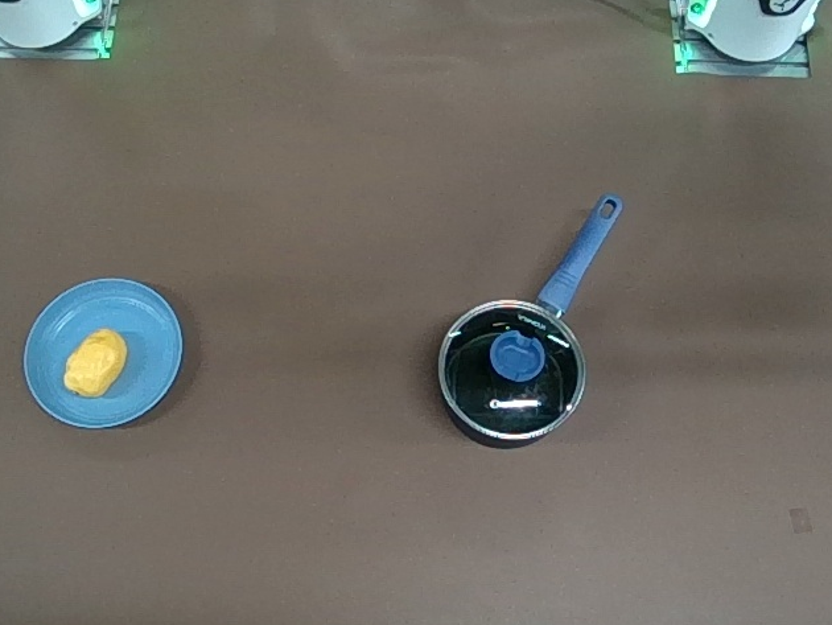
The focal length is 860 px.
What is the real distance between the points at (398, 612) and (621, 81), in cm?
80.2
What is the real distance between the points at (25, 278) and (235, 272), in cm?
27.8
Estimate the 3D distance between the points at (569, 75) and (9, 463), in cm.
92.2
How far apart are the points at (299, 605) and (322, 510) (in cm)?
11.4
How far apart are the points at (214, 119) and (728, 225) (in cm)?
72.7
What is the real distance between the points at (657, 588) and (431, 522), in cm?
27.6
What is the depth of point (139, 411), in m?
1.076
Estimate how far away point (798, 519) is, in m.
1.041
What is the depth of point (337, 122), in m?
1.215
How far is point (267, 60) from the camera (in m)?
1.251
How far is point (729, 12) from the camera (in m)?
1.200
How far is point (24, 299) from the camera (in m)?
1.134
